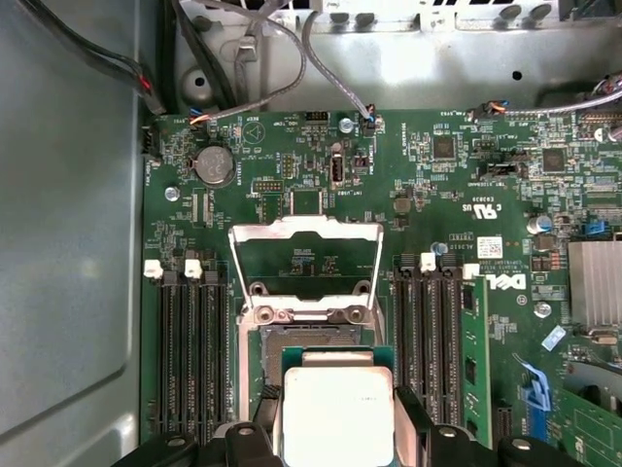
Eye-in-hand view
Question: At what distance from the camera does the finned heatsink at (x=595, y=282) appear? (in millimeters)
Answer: The camera is 187 millimeters from the finned heatsink at (x=595, y=282).

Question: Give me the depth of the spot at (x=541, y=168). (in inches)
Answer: The spot at (x=541, y=168) sits about 8.0 inches away.

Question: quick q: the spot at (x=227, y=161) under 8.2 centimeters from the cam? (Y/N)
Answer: N

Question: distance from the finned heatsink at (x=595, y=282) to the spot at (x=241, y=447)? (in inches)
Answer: About 7.2 inches apart.

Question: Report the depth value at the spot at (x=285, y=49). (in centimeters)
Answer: 22.7 centimeters or so.

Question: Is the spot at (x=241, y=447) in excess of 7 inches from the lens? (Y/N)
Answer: N

